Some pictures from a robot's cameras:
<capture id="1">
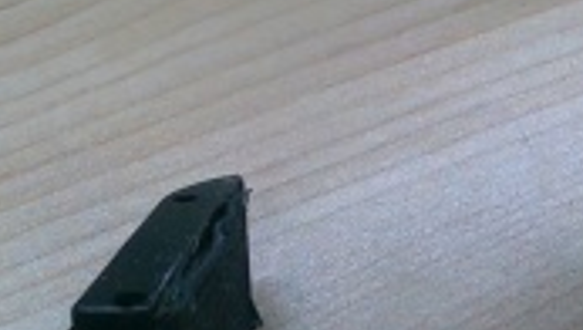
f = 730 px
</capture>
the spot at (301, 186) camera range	120 millimeters.
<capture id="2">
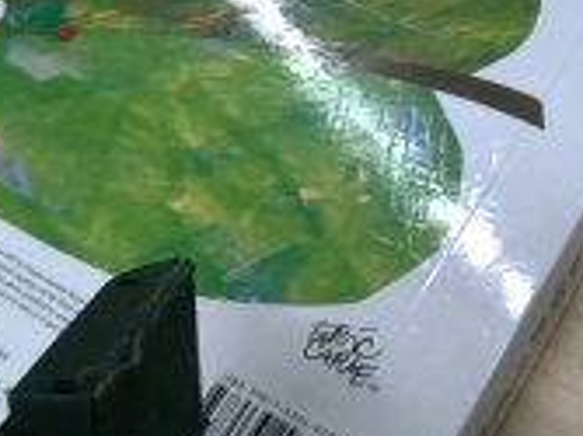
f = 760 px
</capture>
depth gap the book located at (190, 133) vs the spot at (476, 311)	30 millimeters.
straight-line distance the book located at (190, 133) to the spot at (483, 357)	63 millimeters.
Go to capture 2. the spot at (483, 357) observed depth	98 millimeters.
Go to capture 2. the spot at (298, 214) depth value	117 millimeters.
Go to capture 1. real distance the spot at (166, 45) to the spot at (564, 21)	75 millimeters.
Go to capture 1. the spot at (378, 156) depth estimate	122 millimeters.
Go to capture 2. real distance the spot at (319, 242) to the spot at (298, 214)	6 millimeters.
